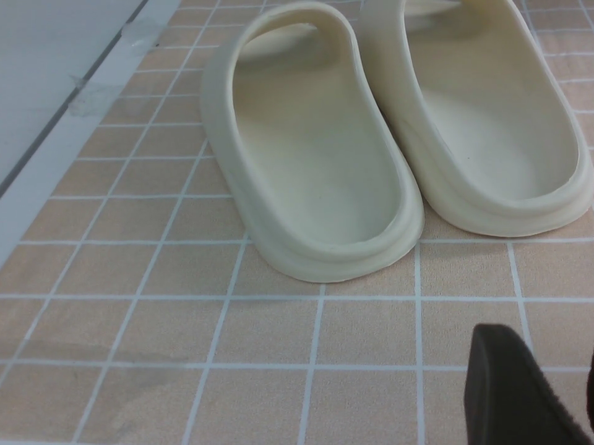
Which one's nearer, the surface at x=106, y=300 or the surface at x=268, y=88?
The surface at x=106, y=300
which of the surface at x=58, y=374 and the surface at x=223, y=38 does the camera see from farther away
The surface at x=223, y=38
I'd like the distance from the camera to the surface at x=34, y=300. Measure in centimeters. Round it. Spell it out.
Thirty-five centimetres
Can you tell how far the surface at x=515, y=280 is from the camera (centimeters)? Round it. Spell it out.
Thirty-one centimetres
